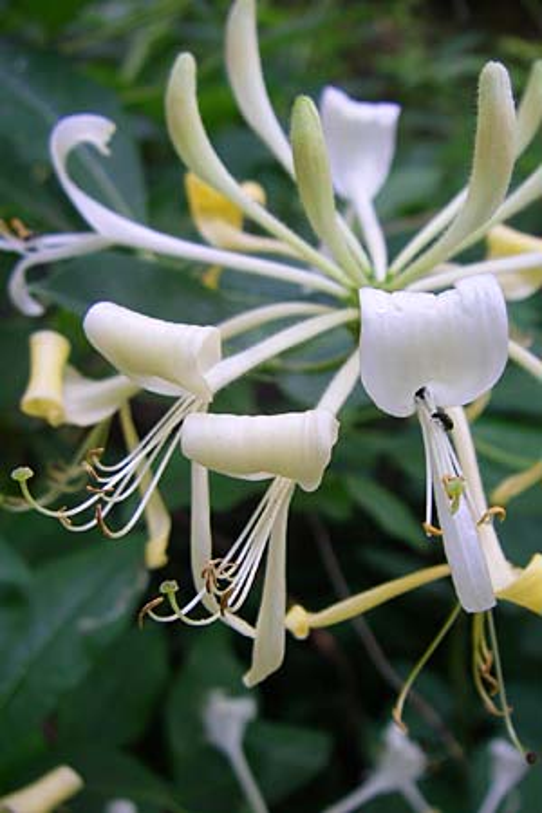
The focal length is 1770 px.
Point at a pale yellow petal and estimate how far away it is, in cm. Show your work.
Pixel: (46, 376)
Opposite edges: (44, 420), (49, 331)
Span in pixels = sqrt((49 - 44)**2 + (420 - 331)**2) = 89 px
Physical span ~ 1.0 cm
Distance from the camera = focal length * physical span / span in pixels = 1770 * 1.0 / 89 = 19.9 cm
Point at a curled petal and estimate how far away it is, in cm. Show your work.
Pixel: (262, 445)
Opposite edges: (183, 441), (331, 448)
Span in pixels = sqrt((331 - 183)**2 + (448 - 441)**2) = 148 px
Physical span ~ 1.4 cm
Distance from the camera = focal length * physical span / span in pixels = 1770 * 1.4 / 148 = 16.7 cm
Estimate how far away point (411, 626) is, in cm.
31.1
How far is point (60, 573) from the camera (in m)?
0.24
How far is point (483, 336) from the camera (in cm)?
16.9
